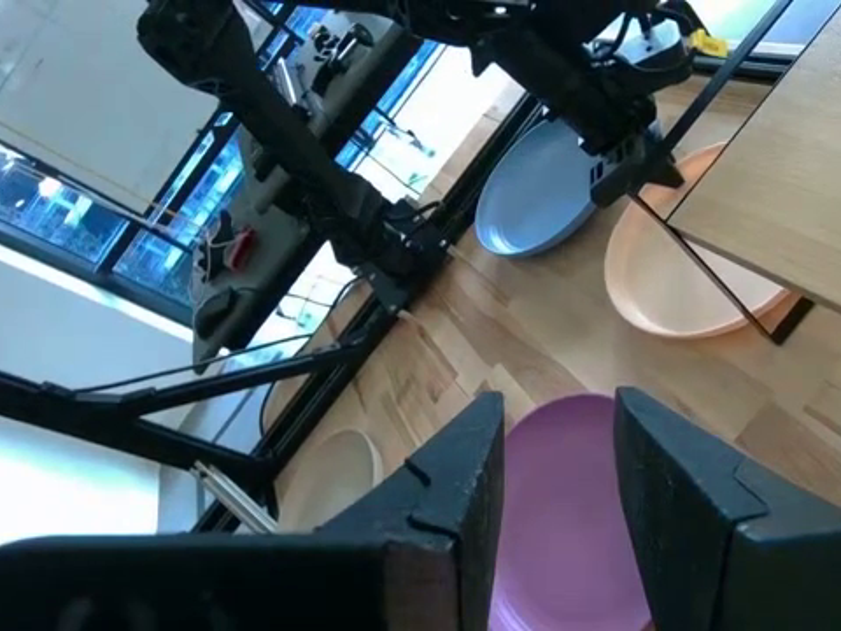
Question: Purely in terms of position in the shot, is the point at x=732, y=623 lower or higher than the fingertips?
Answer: In the shot, the point at x=732, y=623 appears lower than the fingertips.

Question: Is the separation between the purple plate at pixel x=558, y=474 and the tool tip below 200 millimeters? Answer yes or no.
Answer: No.

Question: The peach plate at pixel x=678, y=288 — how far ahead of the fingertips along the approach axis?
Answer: That'd be 362 millimeters.

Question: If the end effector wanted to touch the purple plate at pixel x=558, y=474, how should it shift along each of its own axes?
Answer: Go 33 millimeters right, 232 millimeters down and 299 millimeters forward.

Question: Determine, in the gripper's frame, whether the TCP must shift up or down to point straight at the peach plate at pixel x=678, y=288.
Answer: In the gripper's own frame, the vertical direction toward the peach plate at pixel x=678, y=288 is down.

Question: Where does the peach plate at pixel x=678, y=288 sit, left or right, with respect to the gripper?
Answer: It's right for the peach plate at pixel x=678, y=288.

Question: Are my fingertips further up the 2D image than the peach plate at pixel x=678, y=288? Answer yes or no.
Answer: No.

